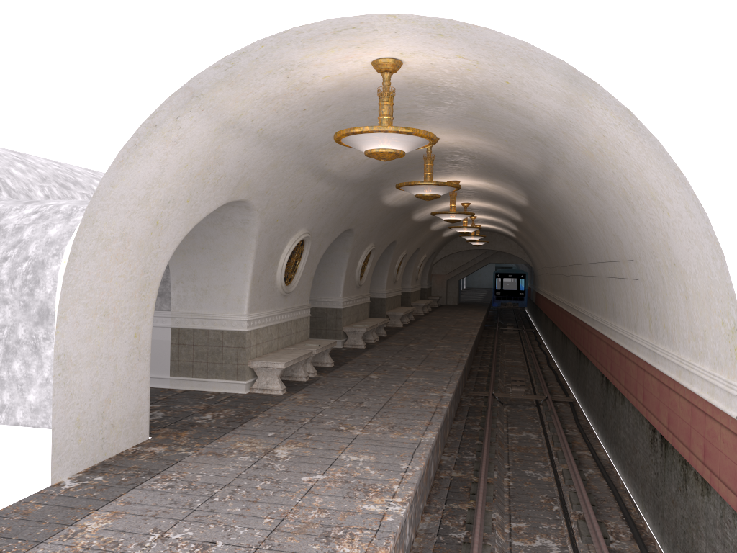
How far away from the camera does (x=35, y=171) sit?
1054cm

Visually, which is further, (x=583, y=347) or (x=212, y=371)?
(x=583, y=347)

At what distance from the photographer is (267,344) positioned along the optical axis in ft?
35.4

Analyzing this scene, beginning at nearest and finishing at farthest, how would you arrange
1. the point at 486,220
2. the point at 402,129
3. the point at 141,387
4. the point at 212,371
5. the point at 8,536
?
the point at 8,536 < the point at 402,129 < the point at 141,387 < the point at 212,371 < the point at 486,220

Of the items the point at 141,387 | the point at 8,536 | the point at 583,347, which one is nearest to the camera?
the point at 8,536

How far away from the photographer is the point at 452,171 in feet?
43.0

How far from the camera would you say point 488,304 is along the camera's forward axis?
3670 centimetres

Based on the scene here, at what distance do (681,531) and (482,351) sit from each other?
17.5 meters

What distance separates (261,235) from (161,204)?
307 cm

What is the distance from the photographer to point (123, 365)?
6.73 metres

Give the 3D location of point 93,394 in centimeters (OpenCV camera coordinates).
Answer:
(-269, 115, 625)

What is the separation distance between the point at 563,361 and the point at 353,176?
1054cm

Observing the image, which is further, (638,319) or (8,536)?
(638,319)

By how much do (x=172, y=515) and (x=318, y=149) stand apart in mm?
5252

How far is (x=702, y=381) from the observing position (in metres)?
5.46

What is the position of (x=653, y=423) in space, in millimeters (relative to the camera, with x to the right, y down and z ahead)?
(3224, 1655, 7211)

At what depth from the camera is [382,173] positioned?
11.9 meters

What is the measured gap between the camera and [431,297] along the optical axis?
111 feet

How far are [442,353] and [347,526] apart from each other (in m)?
10.4

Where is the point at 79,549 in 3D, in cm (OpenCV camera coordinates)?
(-202, 190, 445)

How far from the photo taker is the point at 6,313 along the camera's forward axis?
7.68 m

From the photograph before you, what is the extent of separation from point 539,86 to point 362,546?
4.10 m

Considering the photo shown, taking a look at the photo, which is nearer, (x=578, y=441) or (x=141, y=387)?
(x=141, y=387)
